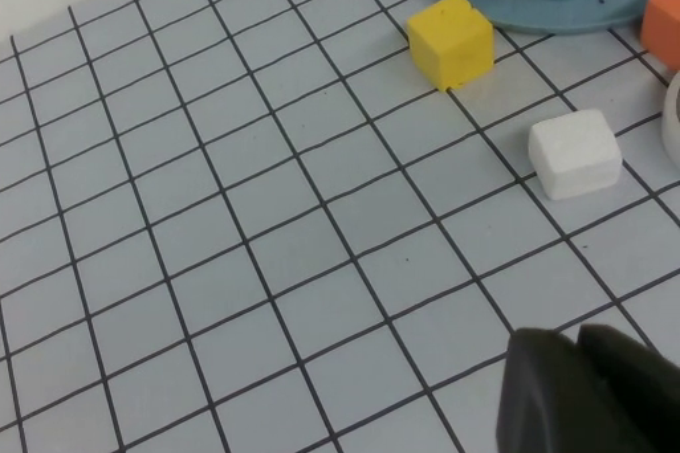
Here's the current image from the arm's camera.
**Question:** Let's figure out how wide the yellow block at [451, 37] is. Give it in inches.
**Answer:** 1.9 inches

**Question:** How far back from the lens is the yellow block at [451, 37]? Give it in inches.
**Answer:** 18.1 inches

